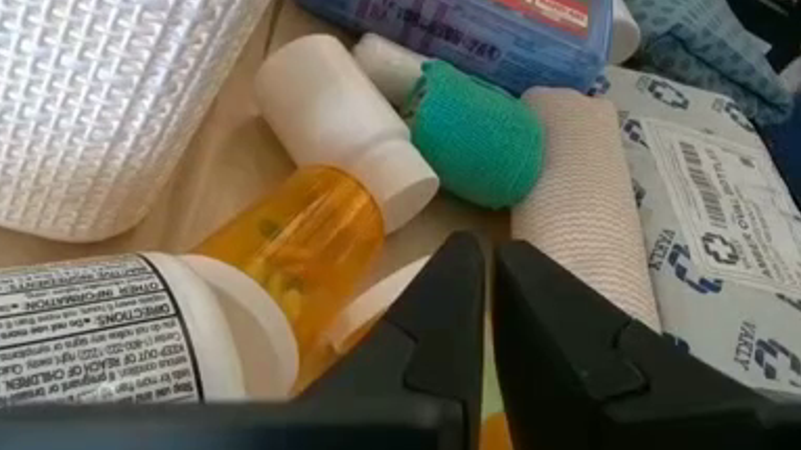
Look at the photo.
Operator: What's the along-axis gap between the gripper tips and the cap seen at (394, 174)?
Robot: 13.7 centimeters
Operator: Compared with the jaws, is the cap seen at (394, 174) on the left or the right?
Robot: Left
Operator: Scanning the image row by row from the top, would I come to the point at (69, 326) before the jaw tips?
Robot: No
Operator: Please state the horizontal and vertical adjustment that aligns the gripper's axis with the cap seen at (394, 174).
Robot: Left 2.3 centimeters; down 4.2 centimeters
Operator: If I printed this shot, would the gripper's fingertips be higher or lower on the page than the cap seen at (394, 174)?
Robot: Lower
